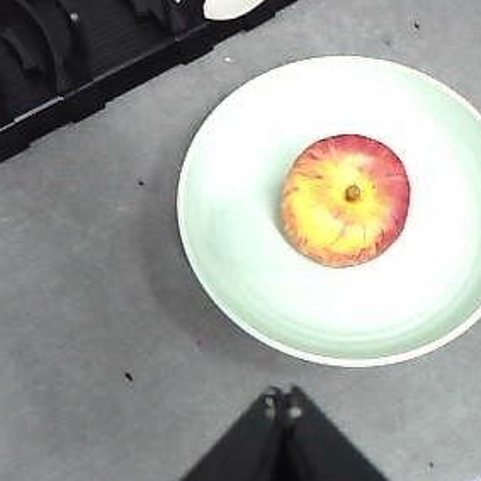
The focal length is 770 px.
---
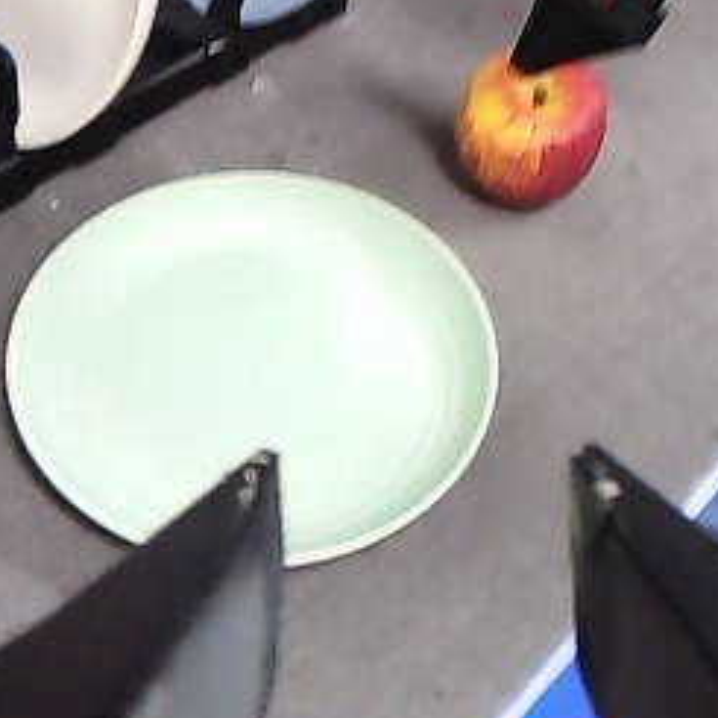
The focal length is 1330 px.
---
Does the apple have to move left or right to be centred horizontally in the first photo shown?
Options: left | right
left

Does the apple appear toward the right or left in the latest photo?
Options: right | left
right

